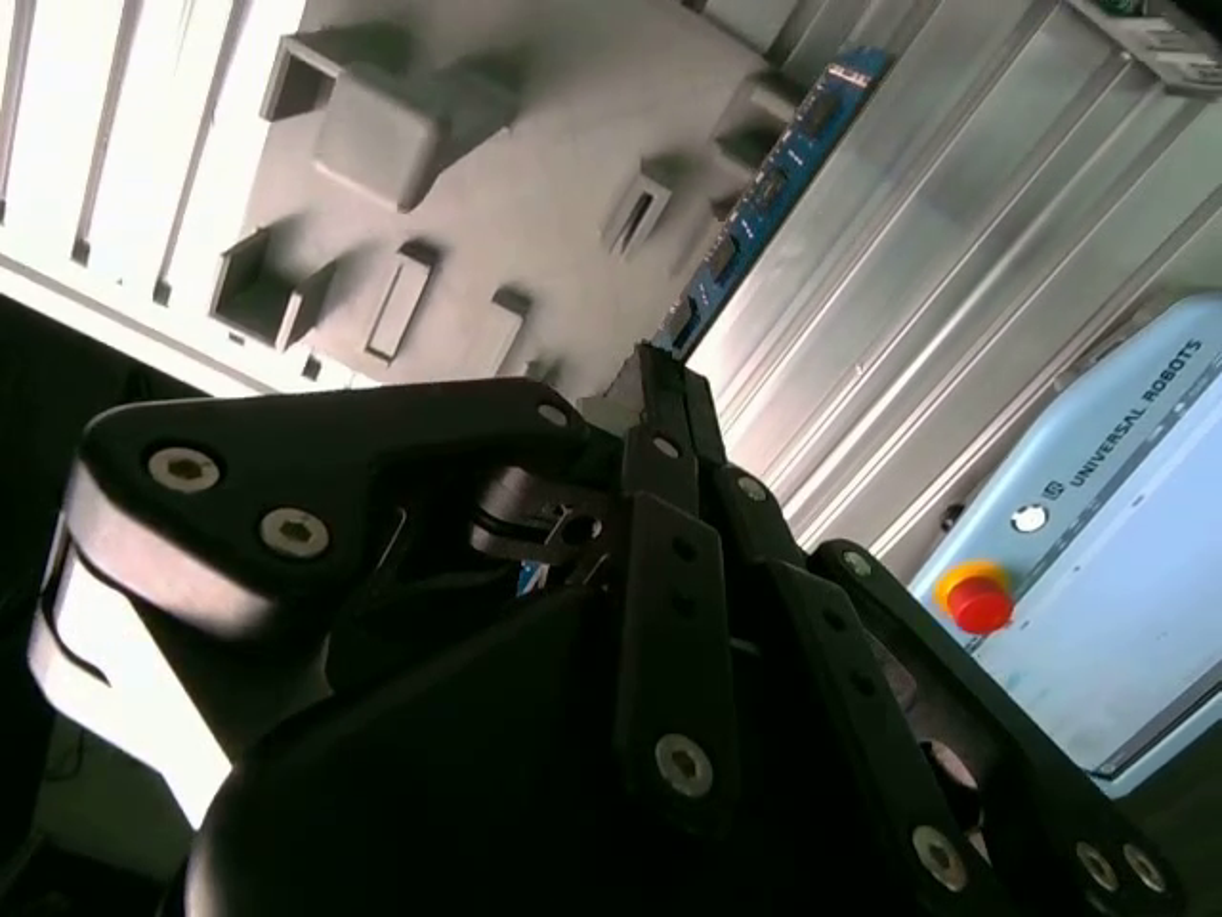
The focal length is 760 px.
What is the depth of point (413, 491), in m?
0.099
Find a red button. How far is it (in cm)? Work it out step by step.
Location: (978, 602)
Edge pixels: (967, 579), (993, 630)
Size in the image = √((993 − 967)² + (630 − 579)²) = 57 px
True size ≈ 2.8 cm
Distance = focal length × true size / size in the image = 760 × 2.8 / 57 = 37.3 cm
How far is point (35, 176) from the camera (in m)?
0.347
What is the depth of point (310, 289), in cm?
33.2
